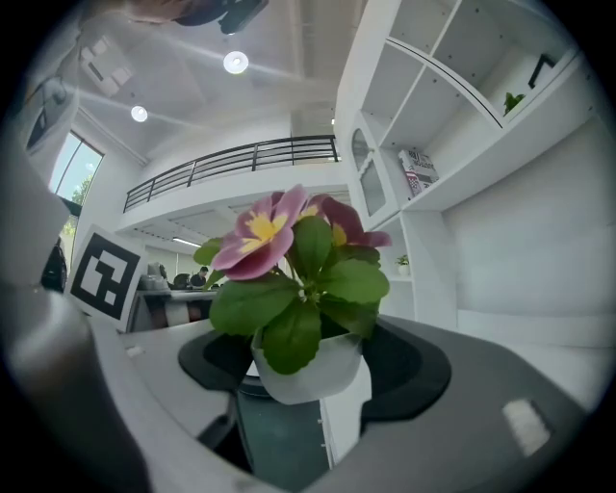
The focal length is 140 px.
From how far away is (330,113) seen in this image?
2.86 meters

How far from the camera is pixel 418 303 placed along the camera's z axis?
1.356 ft

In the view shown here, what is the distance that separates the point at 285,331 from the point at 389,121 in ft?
3.26

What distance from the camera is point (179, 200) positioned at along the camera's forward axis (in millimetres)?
2165

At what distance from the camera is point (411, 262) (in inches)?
17.44

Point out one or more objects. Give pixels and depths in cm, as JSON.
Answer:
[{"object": "small white pot", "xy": [308, 371], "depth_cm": 6.1}]

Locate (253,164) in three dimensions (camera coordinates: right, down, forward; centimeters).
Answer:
(-107.4, -147.5, 241.0)

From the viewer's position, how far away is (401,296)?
0.67m

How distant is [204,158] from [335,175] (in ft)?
9.37

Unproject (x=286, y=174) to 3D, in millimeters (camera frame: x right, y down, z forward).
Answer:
(-397, -1089, 2163)

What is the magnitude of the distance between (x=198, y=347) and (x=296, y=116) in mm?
4323

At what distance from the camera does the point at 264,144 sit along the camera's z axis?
252.6cm

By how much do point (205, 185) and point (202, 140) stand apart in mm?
1920

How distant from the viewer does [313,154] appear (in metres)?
2.50

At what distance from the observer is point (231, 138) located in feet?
8.98

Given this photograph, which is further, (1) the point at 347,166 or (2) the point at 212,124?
(2) the point at 212,124

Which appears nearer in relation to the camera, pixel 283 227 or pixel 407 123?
pixel 283 227

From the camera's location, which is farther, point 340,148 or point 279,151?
point 279,151
